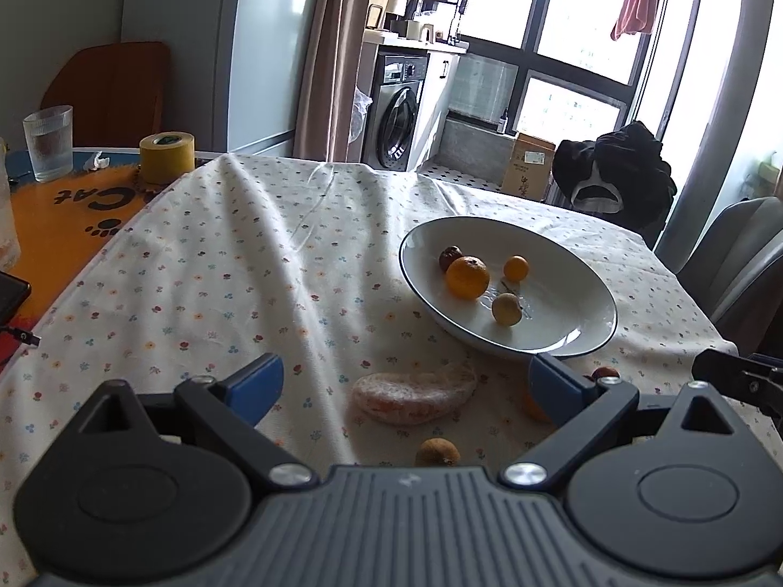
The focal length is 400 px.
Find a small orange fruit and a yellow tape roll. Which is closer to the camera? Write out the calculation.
Small orange fruit: at (468, 278), depth ≈ 34.3 cm
Yellow tape roll: at (165, 154), depth ≈ 43.2 cm
Comparison: 34.3 < 43.2
Answer: small orange fruit
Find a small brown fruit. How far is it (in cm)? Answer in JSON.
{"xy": [435, 453], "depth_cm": 20.2}
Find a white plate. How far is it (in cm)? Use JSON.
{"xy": [570, 309], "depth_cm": 36.4}
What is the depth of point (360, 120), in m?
1.550
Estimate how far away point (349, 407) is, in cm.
24.4
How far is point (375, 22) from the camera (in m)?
1.586
